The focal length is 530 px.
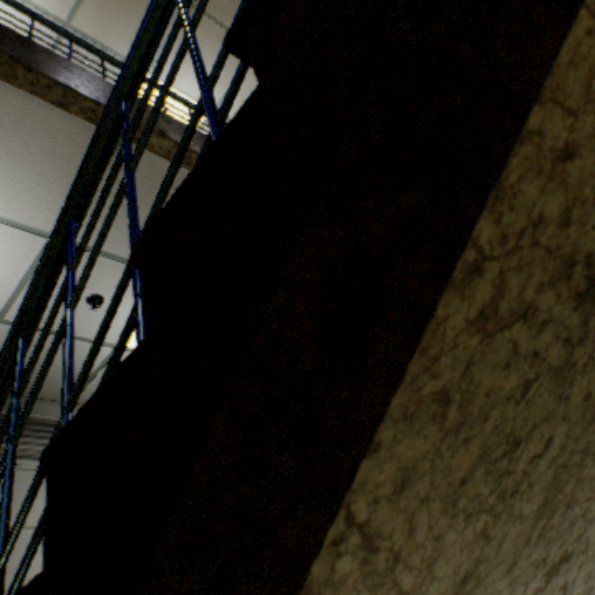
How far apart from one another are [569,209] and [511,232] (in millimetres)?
125

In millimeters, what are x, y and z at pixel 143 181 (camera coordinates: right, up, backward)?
(-1037, 793, -3553)

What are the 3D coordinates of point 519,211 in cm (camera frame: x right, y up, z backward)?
(28, 11, -67)

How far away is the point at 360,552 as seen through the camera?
2.40 ft

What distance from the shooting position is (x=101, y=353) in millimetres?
4856

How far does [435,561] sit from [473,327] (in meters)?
0.41

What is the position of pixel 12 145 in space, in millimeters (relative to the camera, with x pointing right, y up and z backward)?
(-1692, 915, -3127)

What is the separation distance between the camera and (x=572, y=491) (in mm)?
1081

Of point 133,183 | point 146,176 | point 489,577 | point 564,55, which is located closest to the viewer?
point 564,55

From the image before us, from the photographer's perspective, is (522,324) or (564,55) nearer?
(564,55)

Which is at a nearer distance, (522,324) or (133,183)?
(522,324)

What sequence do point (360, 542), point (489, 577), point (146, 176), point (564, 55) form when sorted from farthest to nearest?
1. point (146, 176)
2. point (489, 577)
3. point (360, 542)
4. point (564, 55)

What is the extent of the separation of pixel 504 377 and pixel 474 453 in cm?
13

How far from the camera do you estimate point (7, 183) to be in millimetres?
3311

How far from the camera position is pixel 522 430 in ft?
2.87

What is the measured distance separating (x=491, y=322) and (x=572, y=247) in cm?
18

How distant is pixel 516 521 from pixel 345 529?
0.45 meters

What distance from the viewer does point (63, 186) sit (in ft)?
11.3

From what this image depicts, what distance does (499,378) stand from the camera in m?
0.78

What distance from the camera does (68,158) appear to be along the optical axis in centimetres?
328

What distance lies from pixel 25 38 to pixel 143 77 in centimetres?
204

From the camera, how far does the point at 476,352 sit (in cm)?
72
